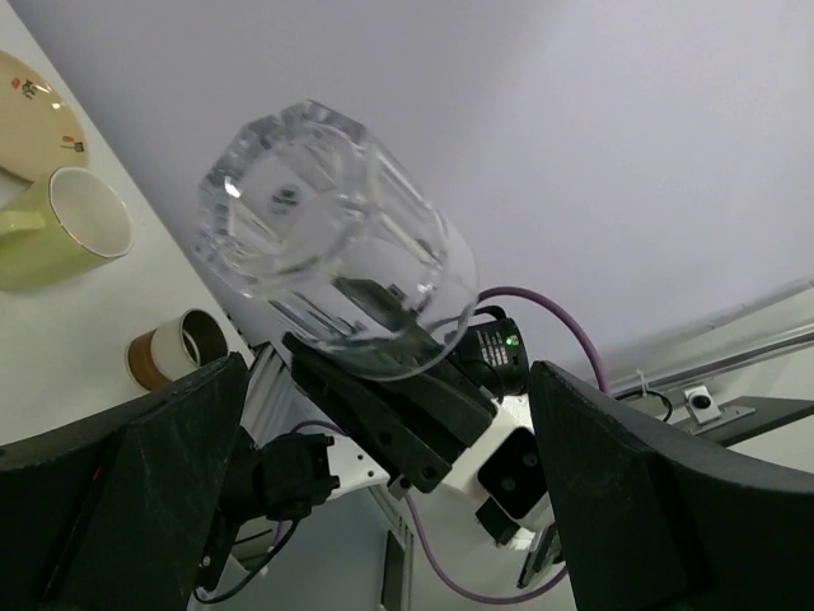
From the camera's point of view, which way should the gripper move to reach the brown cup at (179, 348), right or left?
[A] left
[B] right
A
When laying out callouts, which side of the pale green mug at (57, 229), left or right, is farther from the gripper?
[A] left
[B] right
A
